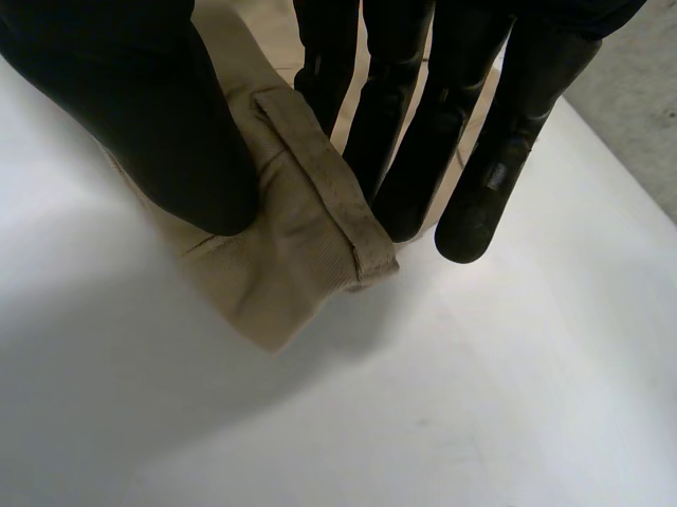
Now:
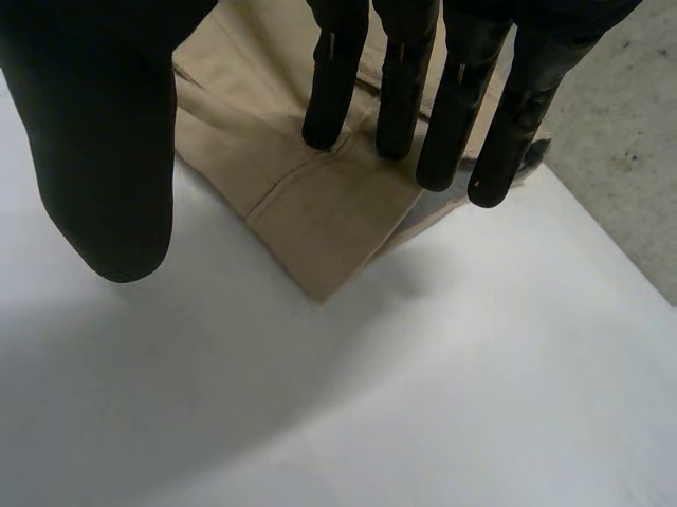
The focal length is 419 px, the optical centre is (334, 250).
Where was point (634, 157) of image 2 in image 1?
[672, 115]
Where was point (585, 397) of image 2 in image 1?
[626, 317]
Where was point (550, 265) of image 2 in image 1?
[595, 218]
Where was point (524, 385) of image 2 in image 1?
[582, 306]
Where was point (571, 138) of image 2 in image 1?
[611, 98]
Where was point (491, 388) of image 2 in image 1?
[561, 307]
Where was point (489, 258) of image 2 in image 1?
[549, 214]
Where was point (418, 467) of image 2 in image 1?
[524, 350]
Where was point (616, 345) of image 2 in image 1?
[649, 282]
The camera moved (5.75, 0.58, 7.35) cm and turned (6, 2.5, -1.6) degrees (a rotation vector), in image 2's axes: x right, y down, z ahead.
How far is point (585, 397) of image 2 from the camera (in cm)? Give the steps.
Same point in image 1: (626, 317)
Lens distortion: small
Without the rotation = (626, 317) rotated by (-6, -2.5, 1.6) degrees = (603, 368)
Shift in y = 368 - 397 = -29 px
Pixels from centre = 368 - 250 = 118 px
Depth = (focal length * move down - pixels from centre * move ahead) / shift = (419 * 0.58 - 118 * 7.35) / (-29) = (243.02 - 867.3) / (-29) = -624.28 / (-29) = 21.5 cm
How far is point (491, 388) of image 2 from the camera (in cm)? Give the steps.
Same point in image 1: (561, 307)
Lens distortion: small
Without the rotation = (561, 307) rotated by (-6, -2.5, 1.6) degrees = (540, 357)
Shift in x = 540 - 491 = 49 px
Pixels from centre = 540 - 334 = 206 px
Depth = (focal length * move right - pixels from centre * move ahead) / shift = (419 * 5.75 - 206 * 7.35) / 49 = (2409.25 - 1514.1) / 49 = 895.15 / 49 = 18.3 cm
